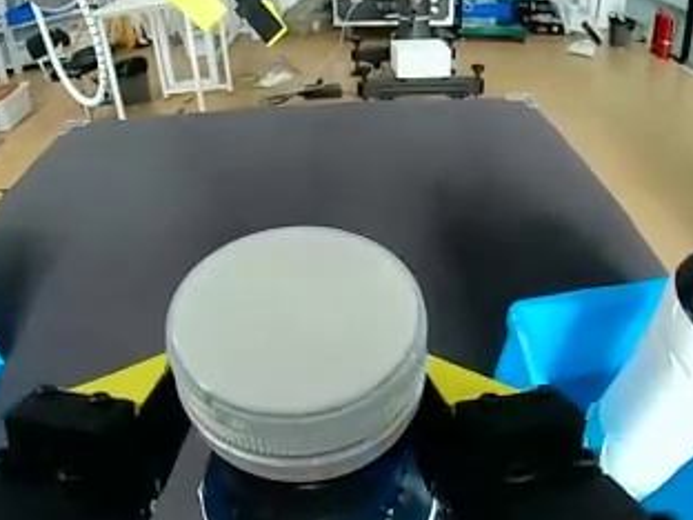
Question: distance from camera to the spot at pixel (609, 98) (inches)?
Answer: 95.6

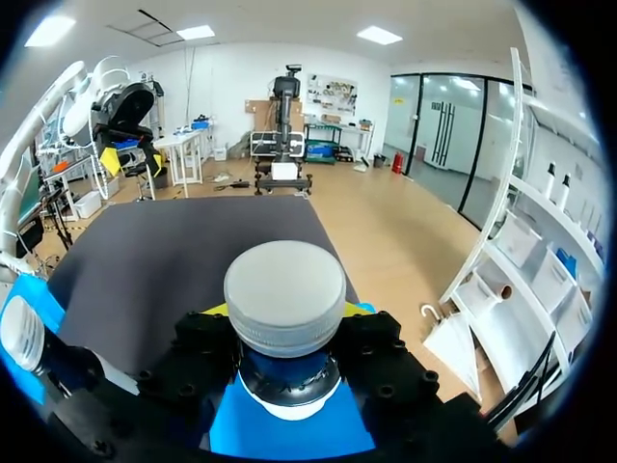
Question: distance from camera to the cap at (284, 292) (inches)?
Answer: 2.6

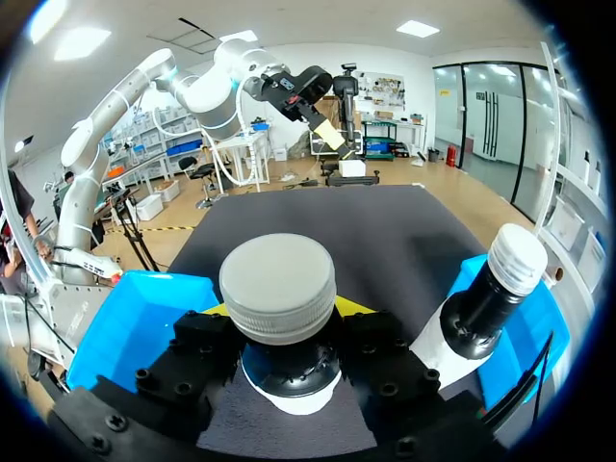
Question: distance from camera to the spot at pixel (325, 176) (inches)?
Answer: 110.7

